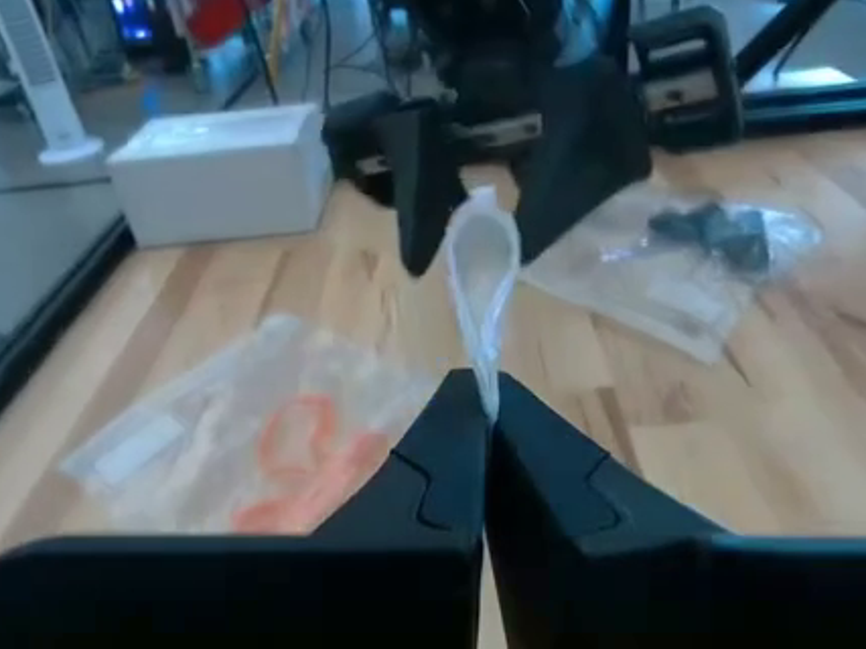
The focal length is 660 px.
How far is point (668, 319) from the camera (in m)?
0.385
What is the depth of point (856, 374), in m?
0.338
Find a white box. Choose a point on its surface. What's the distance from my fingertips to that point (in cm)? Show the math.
Where the fingertips would meet: at (486, 405), depth: about 11.0 cm
White box: at (220, 175), depth: about 51.8 cm
Ahead = object depth - fingertip depth = 51.8 - 11.0 = 40.8 cm
Right of the fingertips: about -17.2 cm
Down from the fingertips: about -11.0 cm
Straight-line distance = sqrt(ahead^2 + right^2 + down^2) = sqrt(40.8^2 + (-17.2)^2 + (-11.0)^2) = 45.6 cm
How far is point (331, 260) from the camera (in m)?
0.502
